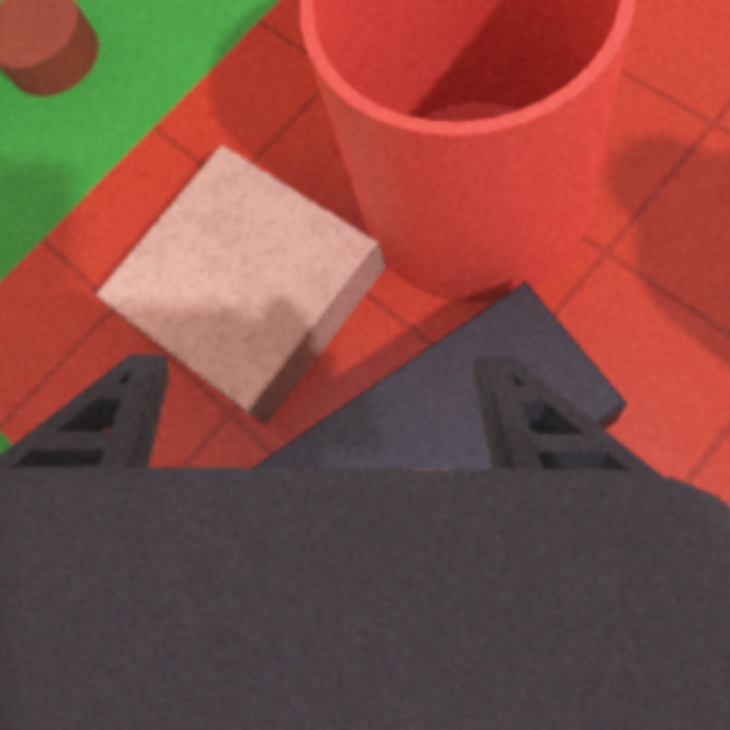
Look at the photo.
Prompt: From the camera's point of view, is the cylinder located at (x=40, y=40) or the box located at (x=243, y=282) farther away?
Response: the cylinder

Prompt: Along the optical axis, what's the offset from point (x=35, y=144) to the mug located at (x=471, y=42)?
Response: around -6.2 cm

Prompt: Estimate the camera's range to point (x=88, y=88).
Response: around 32.6 cm

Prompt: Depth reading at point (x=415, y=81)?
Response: around 27.4 cm

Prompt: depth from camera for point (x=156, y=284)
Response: around 27.1 cm

